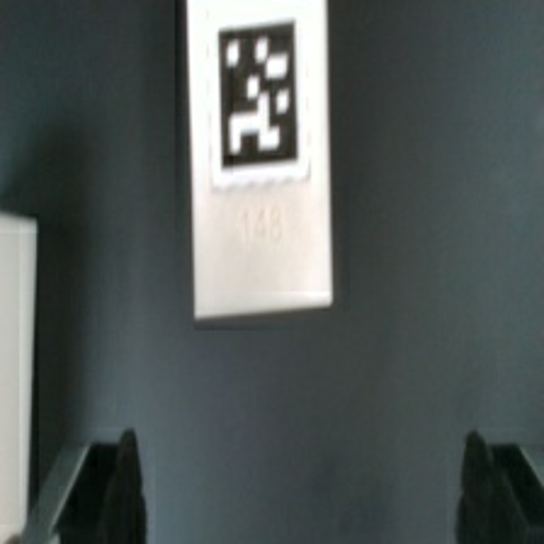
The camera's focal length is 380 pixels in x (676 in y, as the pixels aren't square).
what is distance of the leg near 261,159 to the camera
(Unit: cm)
Roughly 9.8 centimetres.

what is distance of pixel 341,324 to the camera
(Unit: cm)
Roughly 13.3 centimetres.

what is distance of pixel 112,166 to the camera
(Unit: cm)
Roughly 13.5 centimetres.

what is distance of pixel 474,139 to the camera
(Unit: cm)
Roughly 13.1 centimetres.

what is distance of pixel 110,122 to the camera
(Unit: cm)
Roughly 13.4 centimetres.

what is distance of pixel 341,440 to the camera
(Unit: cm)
Roughly 13.3 centimetres.

